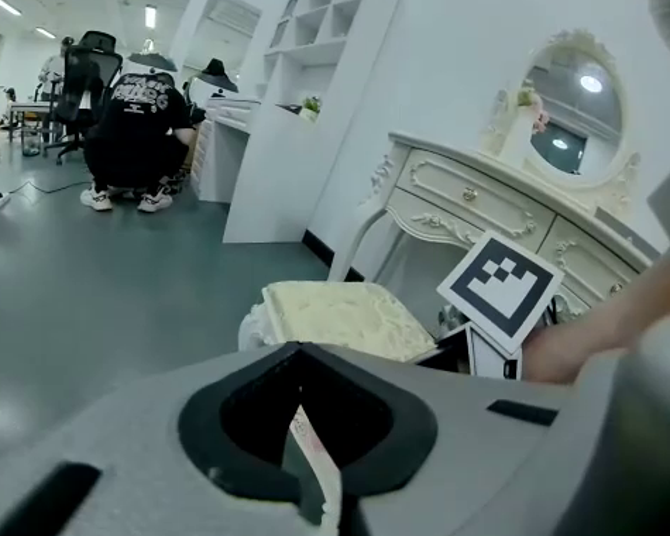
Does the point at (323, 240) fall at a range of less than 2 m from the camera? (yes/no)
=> yes
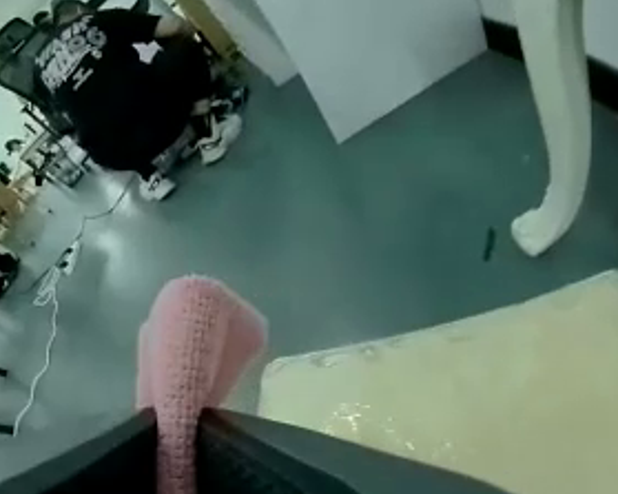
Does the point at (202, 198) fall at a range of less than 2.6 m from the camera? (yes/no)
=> yes
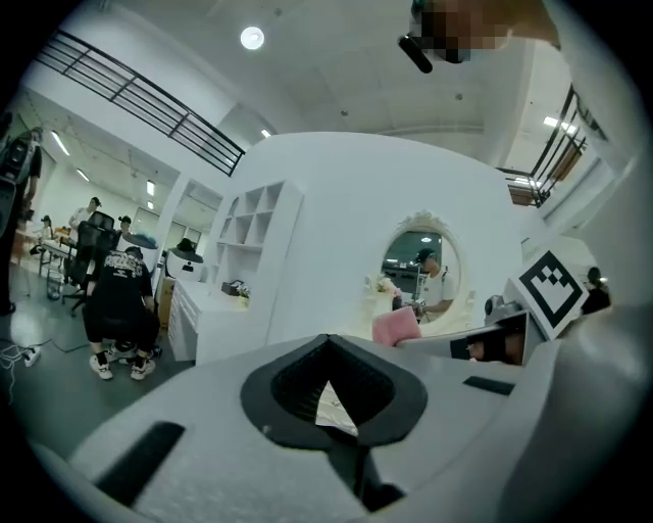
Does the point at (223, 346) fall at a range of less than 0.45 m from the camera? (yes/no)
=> no
